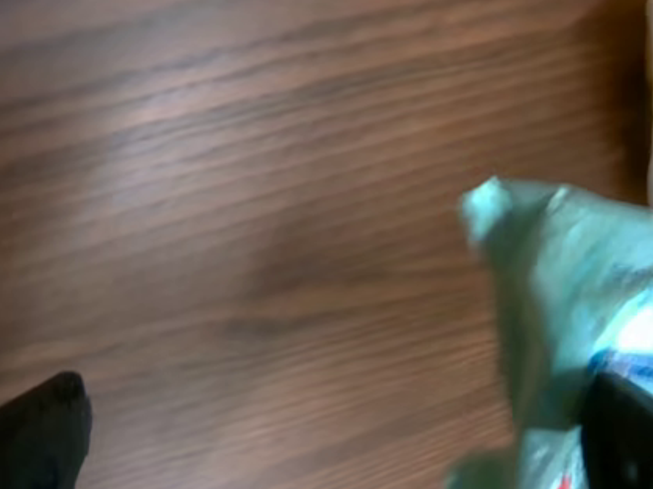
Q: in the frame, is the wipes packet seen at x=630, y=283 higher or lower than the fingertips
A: Higher.
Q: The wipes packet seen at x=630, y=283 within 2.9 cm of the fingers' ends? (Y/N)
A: N.
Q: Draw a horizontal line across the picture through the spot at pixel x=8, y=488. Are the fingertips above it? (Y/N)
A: Y.
